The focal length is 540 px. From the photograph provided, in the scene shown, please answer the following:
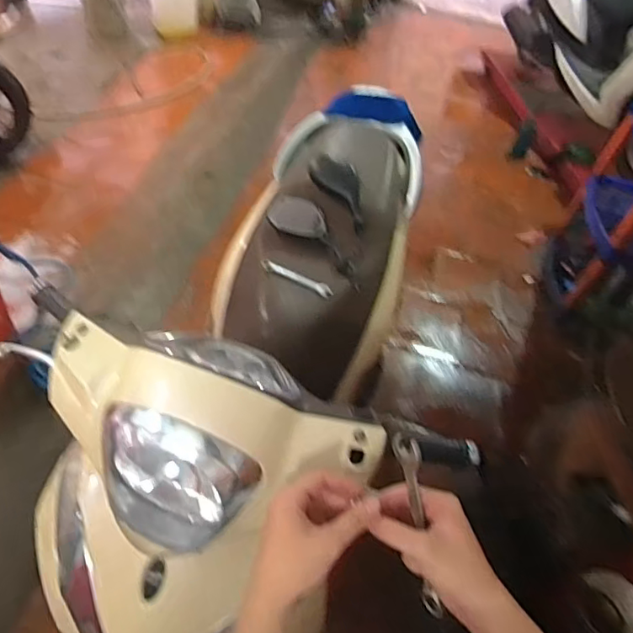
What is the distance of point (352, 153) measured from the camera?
1427 mm

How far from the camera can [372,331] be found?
1.224 meters

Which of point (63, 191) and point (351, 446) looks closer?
point (351, 446)

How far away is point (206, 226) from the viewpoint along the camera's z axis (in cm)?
218.3

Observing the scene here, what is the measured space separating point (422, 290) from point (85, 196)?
67.11 inches

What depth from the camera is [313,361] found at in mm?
1136

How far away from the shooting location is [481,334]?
213.6cm

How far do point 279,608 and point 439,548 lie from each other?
15.1 centimetres

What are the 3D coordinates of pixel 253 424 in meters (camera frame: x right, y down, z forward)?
(-0.070, 0.117, 0.602)

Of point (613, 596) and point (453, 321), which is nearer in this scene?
point (613, 596)

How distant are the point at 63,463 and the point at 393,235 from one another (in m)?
0.862

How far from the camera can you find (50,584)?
0.748 m

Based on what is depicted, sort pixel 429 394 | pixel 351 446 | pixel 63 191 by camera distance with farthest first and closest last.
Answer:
pixel 63 191, pixel 429 394, pixel 351 446

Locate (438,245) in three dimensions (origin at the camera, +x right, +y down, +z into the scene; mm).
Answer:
(552, -331, 2476)

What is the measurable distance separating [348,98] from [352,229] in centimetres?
50.6

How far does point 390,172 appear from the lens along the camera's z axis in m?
1.347

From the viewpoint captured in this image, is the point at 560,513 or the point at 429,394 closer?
the point at 560,513

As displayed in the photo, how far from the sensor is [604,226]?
211.4 centimetres

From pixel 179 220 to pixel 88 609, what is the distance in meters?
1.654

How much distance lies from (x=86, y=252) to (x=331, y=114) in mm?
1174

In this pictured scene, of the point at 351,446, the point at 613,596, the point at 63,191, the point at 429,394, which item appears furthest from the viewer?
the point at 63,191

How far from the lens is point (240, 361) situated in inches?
28.82

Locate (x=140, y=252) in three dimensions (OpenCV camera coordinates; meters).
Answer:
(-0.712, -0.262, 2.096)
